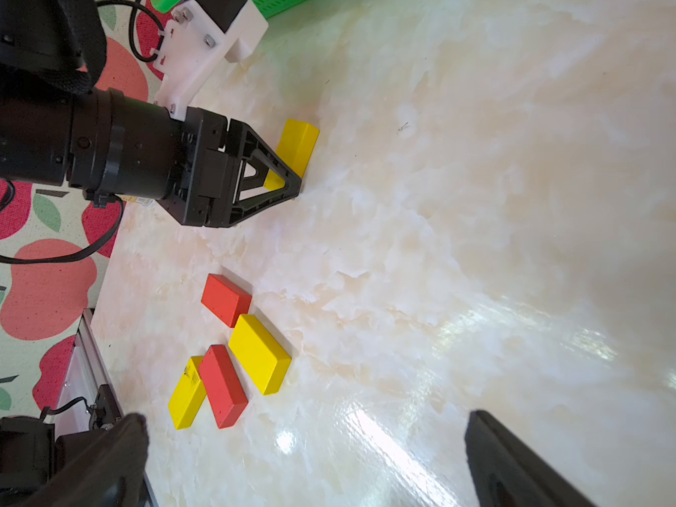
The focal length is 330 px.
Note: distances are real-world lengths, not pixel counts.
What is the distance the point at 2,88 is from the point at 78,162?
1.50 inches

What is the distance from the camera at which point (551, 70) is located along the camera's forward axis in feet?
0.60

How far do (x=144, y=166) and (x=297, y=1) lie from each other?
246 millimetres

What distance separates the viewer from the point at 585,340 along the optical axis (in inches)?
6.26

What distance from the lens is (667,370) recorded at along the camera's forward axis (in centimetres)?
14.4

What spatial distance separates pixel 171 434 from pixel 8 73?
13.60 inches

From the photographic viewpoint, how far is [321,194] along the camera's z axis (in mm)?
270

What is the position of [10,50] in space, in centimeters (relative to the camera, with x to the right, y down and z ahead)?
(-12.7, -7.3, 11.3)

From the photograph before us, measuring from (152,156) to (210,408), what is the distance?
0.24 m

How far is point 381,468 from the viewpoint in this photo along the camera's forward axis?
0.669ft

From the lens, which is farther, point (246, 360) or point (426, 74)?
point (246, 360)

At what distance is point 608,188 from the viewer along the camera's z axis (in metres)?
0.16

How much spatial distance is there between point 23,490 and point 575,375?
480mm

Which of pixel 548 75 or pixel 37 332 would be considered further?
pixel 37 332

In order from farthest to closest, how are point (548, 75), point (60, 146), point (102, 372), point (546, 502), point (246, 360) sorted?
point (102, 372) → point (246, 360) → point (548, 75) → point (60, 146) → point (546, 502)

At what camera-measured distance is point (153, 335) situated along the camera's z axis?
415 millimetres

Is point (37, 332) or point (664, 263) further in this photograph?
point (37, 332)

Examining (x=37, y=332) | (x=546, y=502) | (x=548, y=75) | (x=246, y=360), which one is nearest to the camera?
(x=546, y=502)

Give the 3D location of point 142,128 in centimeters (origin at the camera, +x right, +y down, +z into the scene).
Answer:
(-10.6, -6.3, 16.8)

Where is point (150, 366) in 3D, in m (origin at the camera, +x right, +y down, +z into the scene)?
(-0.242, 0.136, 0.407)

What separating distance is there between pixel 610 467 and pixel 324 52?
313 millimetres

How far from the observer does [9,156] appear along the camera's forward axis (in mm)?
136

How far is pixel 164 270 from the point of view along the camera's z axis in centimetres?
42.6
